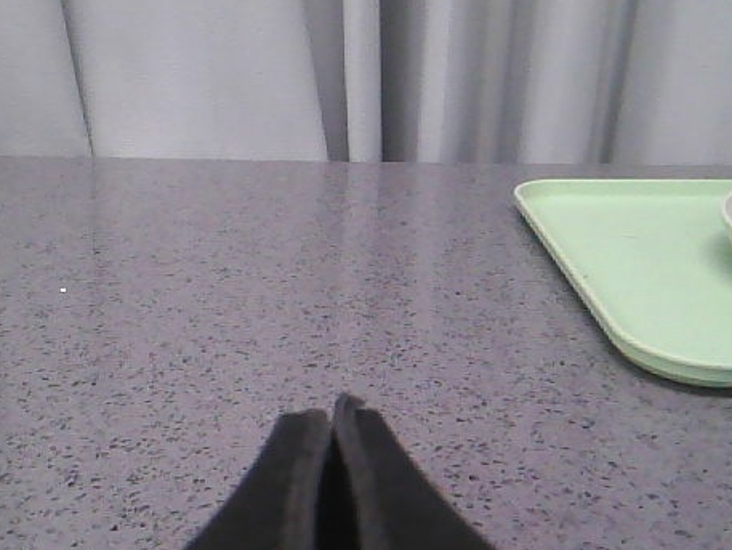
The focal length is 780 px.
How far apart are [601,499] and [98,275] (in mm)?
276

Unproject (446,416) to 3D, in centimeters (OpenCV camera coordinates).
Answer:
(2.9, 5.2, 29.0)

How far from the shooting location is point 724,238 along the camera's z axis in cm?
47.2

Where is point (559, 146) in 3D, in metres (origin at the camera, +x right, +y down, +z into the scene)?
(0.157, -0.104, 0.649)

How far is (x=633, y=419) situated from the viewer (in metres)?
0.291

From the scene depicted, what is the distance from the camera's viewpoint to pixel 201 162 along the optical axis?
2.069 feet

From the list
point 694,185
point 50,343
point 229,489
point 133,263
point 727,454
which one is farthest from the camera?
point 694,185

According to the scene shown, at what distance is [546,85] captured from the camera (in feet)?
2.073

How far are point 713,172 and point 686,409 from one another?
386 millimetres

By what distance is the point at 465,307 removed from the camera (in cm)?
38.1

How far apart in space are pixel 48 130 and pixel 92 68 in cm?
6.3

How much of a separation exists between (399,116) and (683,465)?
0.433m

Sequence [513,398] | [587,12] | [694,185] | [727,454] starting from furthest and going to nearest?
[587,12] → [694,185] → [513,398] → [727,454]

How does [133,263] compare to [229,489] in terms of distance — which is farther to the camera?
[133,263]

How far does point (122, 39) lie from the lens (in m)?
0.602

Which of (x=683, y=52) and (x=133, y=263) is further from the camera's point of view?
(x=683, y=52)

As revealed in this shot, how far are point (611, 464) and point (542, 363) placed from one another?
69mm

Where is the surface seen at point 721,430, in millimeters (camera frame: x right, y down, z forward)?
(126, 55, 288)

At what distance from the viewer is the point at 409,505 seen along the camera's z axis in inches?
3.46

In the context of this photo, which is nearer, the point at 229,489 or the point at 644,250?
the point at 229,489

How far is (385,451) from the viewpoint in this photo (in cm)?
10.3

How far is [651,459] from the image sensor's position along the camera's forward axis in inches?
10.61

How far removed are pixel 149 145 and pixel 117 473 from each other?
43.1 cm
